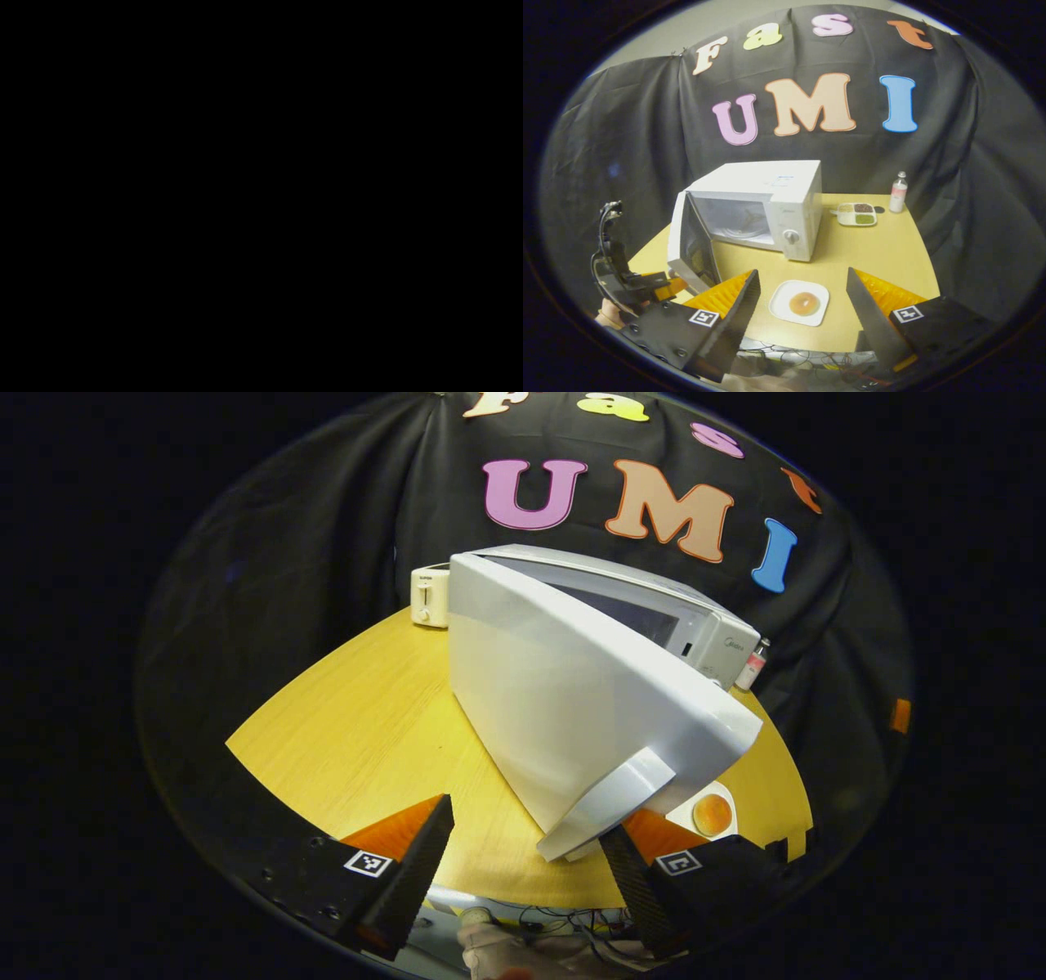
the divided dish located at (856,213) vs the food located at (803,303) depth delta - 29 cm.
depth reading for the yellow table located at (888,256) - 43 cm.
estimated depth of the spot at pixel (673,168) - 94 cm.
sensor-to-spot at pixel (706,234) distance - 61 cm.
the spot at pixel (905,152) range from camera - 59 cm.
